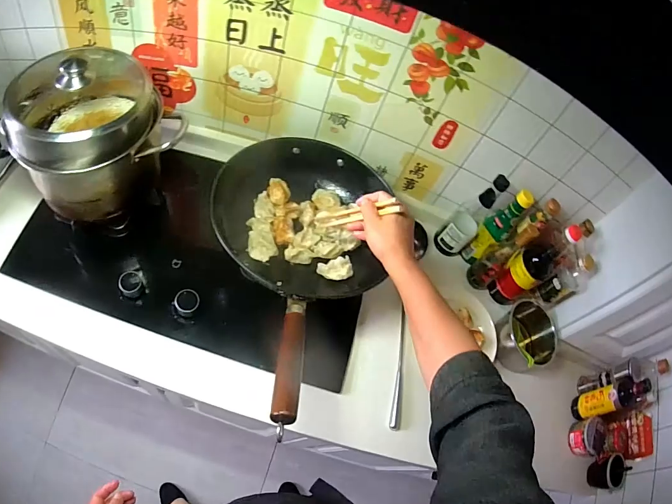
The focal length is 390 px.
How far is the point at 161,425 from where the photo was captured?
1066 mm

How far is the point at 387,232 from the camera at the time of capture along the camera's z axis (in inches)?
18.70

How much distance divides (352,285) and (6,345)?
1191mm

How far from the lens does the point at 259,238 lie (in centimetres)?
64.9

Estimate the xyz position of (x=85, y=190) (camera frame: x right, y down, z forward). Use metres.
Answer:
(-0.359, -0.103, 0.486)

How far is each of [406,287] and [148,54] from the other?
2.158 feet

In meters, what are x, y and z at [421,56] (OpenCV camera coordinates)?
(0.157, -0.325, 0.584)

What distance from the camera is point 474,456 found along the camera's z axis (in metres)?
0.296

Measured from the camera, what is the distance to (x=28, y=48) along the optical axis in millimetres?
606

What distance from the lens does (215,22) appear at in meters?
0.585

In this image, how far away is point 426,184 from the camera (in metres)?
0.832

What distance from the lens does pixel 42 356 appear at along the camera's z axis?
1001mm

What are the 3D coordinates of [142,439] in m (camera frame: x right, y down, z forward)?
(-0.607, 0.601, 1.038)

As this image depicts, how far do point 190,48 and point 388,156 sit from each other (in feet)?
1.467

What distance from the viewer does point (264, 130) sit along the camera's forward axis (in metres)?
0.802
